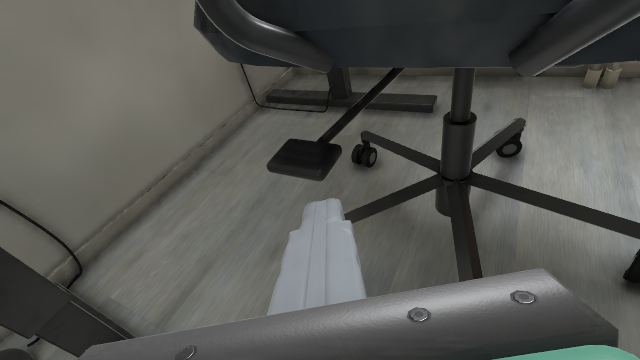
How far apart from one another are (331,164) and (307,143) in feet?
0.12

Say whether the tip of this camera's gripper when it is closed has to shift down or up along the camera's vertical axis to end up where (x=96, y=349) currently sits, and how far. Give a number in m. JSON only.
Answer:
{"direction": "down", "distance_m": 0.018}

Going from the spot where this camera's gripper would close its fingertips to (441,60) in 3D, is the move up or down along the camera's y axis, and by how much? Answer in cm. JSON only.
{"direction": "up", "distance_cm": 10.0}

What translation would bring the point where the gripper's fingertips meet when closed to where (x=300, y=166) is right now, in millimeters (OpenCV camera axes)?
(-20, -35, 81)

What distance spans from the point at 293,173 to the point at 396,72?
17.1cm

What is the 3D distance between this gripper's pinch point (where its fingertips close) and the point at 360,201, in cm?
58.4

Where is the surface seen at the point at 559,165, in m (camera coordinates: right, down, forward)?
(0.551, -0.033, 0.713)

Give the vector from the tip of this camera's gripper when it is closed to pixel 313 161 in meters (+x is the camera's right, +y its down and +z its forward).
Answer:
(-0.009, -0.039, 0.082)

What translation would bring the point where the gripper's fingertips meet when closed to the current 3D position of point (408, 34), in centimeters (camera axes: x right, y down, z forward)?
(5.1, -11.3, 0.7)

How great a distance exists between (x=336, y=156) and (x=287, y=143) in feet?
0.18

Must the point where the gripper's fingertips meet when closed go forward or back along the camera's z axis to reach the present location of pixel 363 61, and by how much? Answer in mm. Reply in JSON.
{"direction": "forward", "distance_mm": 40}

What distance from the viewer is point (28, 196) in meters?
0.68

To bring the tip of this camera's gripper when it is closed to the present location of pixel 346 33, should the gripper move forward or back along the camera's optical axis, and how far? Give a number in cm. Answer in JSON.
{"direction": "forward", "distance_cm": 2.4}

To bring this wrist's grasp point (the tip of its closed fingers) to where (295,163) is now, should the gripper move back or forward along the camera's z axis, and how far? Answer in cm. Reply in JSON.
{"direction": "forward", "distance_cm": 8.5}

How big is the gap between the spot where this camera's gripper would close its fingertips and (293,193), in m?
0.65

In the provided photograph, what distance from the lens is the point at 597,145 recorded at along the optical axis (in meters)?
0.73

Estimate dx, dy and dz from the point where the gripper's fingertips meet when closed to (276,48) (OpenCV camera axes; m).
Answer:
(-0.035, -0.117, 0.036)

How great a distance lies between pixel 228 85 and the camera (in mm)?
1112

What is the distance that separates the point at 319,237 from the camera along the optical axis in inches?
5.28

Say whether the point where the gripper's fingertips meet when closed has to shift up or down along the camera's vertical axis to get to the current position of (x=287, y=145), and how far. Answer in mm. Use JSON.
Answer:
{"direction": "up", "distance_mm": 56}
